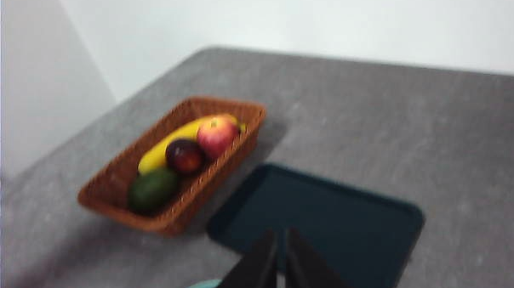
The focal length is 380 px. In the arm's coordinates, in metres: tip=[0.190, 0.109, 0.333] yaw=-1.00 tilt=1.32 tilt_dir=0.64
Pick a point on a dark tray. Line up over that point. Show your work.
Dark tray: pixel (340, 228)
Where the gripper would land: below the image
Offset right in the image ≈ 0.011 m
Offset up in the image ≈ 0.265 m
Image right, in the arm's axes = (cos(yaw), sin(yaw)) = (cos(-1.00), sin(-1.00)) = (0.540, -0.841)
Image up, in the arm's axes = (-sin(yaw), cos(yaw)) = (0.841, 0.540)
Move = offset right * image right + offset up * image up = 0.011 * (0.540, -0.841) + 0.265 * (0.841, 0.540) = (0.229, 0.134) m
Target = tip + move = (0.190, 0.109) + (0.229, 0.134) = (0.419, 0.243) m
Length of the move = sqrt(0.229^2 + 0.134^2) = 0.265 m
Lined up to begin with (within 0.02 m)? 0.265 >= 0.02, so no
